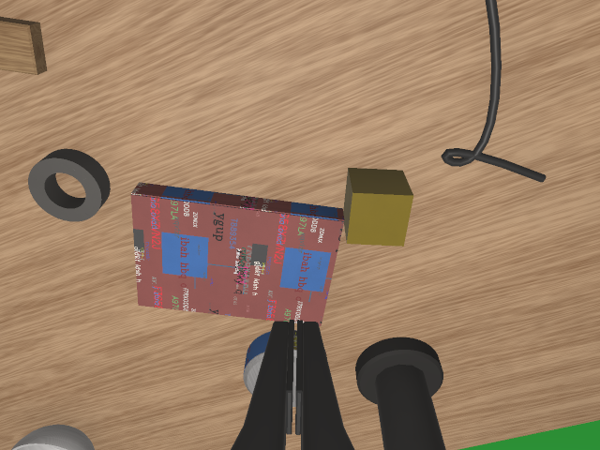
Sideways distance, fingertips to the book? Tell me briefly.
Just about 5.7cm to the left.

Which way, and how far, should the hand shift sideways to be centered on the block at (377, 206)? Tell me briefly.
My estimate is 5.7cm to the right.

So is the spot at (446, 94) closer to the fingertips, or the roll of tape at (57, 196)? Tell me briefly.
the spot at (446, 94)

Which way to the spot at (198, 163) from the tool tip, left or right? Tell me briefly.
I'm going with left.

